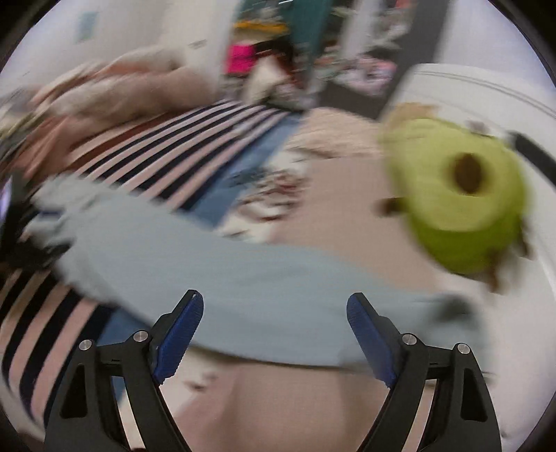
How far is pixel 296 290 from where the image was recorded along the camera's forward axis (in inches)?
9.39

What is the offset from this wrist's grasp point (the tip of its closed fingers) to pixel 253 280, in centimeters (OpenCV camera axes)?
(-2.6, 2.0, 14.1)

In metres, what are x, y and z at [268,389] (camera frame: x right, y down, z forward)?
(-0.004, 0.130, 0.148)

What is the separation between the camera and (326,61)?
1.932 m

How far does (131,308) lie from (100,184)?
34.3cm

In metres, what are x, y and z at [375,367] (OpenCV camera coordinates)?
(0.042, 0.053, 0.068)

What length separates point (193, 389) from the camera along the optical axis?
0.182m

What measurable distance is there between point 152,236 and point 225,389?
0.260 meters

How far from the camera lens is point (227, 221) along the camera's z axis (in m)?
0.381

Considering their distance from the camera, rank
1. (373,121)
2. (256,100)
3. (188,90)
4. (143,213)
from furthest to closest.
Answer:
(256,100) → (373,121) → (188,90) → (143,213)

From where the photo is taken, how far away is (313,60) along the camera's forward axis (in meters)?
1.929

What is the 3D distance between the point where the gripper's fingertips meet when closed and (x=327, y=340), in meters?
0.090

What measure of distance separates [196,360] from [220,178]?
38.8 centimetres

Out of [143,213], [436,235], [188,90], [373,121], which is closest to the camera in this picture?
[436,235]

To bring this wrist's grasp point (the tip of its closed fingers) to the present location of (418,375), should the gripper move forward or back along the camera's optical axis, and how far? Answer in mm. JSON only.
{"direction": "back", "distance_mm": 82}

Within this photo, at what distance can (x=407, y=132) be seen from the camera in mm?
375

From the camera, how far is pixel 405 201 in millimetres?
354

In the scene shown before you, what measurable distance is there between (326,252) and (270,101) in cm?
174.3

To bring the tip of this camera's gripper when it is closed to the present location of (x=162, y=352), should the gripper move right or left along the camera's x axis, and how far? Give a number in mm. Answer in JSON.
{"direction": "left", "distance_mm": 41}

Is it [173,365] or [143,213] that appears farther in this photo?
[143,213]

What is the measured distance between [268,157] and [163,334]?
59.3 centimetres

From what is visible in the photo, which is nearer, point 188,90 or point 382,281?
point 382,281

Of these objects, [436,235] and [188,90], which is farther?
[188,90]

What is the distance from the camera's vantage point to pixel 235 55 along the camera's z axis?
72.81 inches

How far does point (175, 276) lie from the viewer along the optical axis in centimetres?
27.3

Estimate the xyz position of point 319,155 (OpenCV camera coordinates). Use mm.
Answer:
(152, -267, 655)

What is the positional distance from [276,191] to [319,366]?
15.14 inches
